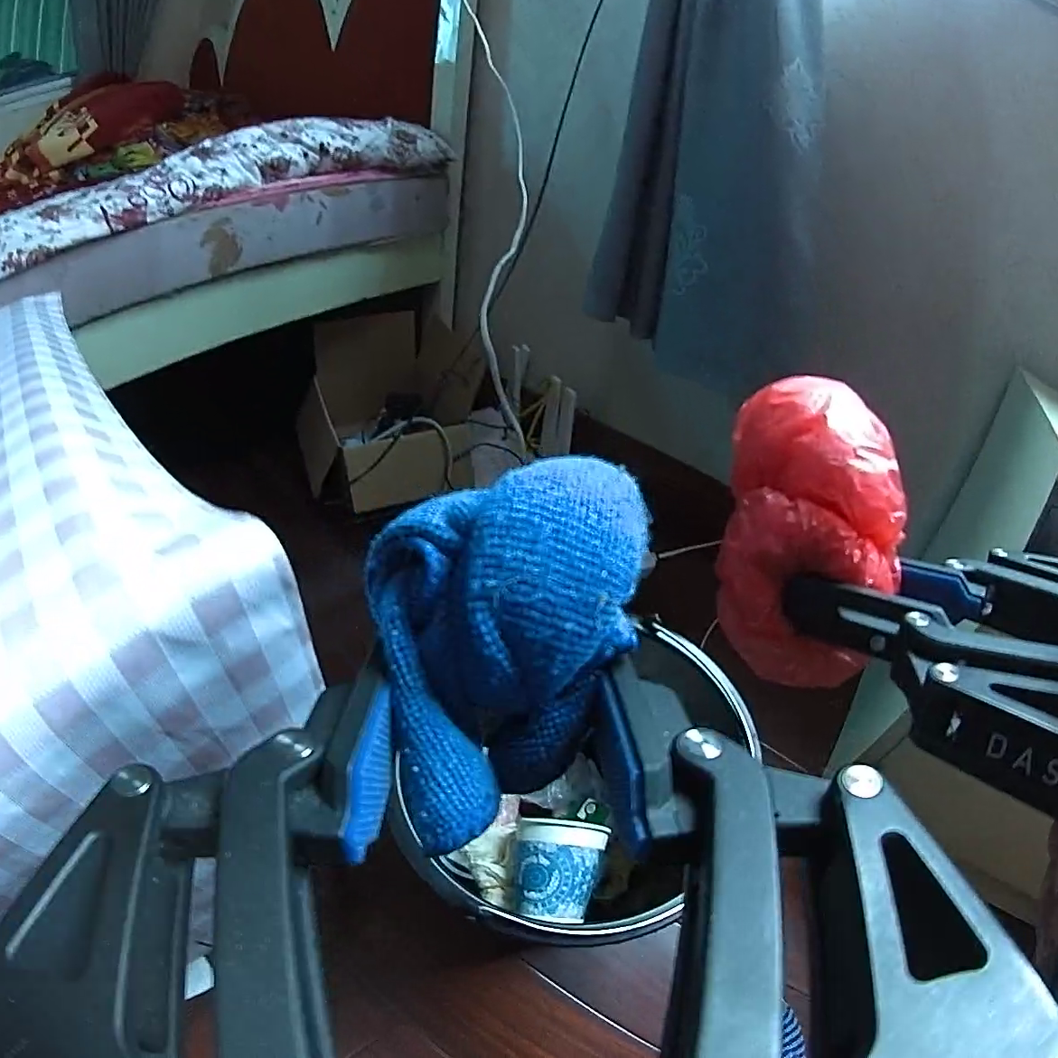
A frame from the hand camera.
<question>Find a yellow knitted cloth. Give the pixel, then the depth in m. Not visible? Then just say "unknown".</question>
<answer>unknown</answer>
<question>Find a red bag. Give the pixel, then the depth in m. Not visible? Then just say "unknown".</question>
<answer>(810, 517), 0.144 m</answer>
<question>Point to a paper cup, then give the depth in m. Not visible? Then just say "unknown".</question>
<answer>(553, 869), 0.327 m</answer>
